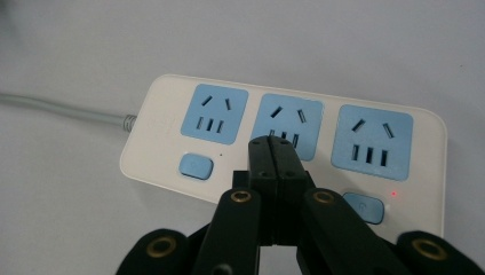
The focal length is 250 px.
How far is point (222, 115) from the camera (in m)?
0.14
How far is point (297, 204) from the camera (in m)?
0.07
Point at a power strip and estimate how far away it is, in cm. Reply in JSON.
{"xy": [370, 144], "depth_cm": 11.9}
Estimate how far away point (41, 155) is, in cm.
20.0
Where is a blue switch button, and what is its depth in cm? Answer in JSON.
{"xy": [196, 165], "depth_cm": 13.4}
